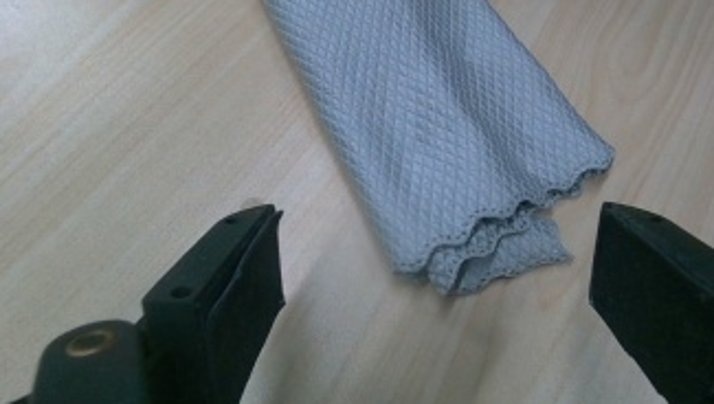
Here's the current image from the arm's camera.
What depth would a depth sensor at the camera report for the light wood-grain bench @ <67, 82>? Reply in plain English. The light wood-grain bench @ <67, 82> lies at roughly 15.0 centimetres from the camera.
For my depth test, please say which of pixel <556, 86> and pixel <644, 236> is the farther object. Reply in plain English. Measured from the camera, the farther of pixel <556, 86> and pixel <644, 236> is pixel <556, 86>.
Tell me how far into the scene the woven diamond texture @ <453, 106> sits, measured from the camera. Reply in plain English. The woven diamond texture @ <453, 106> appears at a camera distance of 14.5 centimetres.
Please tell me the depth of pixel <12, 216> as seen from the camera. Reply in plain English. The camera is separated from pixel <12, 216> by 13.1 centimetres.
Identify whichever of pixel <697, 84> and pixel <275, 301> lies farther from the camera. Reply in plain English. Of the two, pixel <697, 84> and pixel <275, 301>, the farther is pixel <697, 84>.
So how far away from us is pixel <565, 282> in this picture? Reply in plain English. Relative to the camera, pixel <565, 282> sits at a depth of 13.0 centimetres.
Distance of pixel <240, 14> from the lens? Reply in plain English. From the lens, pixel <240, 14> is about 16.6 centimetres away.
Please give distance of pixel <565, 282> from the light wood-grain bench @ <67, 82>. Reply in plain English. The light wood-grain bench @ <67, 82> lies at a distance from pixel <565, 282> of about 15.9 centimetres.
